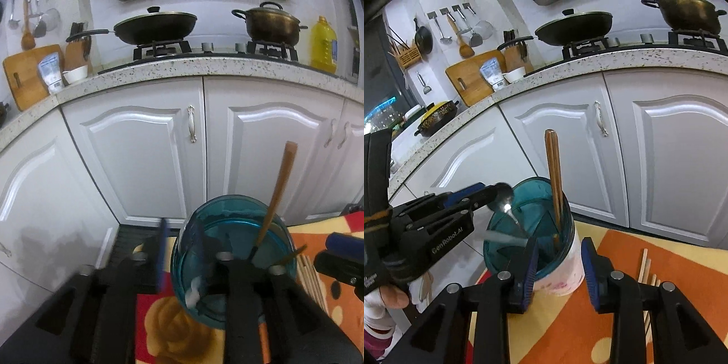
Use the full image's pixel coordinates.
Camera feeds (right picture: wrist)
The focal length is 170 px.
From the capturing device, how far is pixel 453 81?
68.6 centimetres

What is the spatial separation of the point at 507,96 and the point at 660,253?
2.034ft

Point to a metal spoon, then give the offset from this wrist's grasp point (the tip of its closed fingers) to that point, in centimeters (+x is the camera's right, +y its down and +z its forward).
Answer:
(506, 199), offset (-6.0, -2.7, 9.0)

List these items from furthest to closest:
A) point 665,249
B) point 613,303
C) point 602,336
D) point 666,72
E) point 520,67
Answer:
point 520,67 > point 666,72 > point 665,249 > point 602,336 > point 613,303

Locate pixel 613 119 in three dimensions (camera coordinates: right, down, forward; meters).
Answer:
(0.176, -0.171, 0.419)

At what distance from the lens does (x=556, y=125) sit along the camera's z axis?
0.56 m

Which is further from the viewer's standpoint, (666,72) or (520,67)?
(520,67)

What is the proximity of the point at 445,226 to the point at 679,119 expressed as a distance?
0.46 meters

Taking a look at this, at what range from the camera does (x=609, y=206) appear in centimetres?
70.2

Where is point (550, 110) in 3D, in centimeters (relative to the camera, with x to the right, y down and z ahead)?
(1.0, -23.2, 52.6)

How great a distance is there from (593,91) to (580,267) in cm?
40.4

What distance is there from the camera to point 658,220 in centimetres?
56.3

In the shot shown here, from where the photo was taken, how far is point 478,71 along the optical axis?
766mm

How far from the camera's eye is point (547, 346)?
0.16 meters

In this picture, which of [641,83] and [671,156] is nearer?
[641,83]

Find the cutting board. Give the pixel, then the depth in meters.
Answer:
(468, 78), 0.740 meters

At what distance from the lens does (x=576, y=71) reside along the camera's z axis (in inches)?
13.92

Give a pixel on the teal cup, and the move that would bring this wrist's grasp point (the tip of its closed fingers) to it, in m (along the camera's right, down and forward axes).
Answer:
(569, 221), offset (0.014, -0.011, 0.038)

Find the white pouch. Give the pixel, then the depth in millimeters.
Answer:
(493, 73), 767 millimeters

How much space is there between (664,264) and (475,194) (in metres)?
0.27

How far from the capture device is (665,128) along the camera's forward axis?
1.099ft
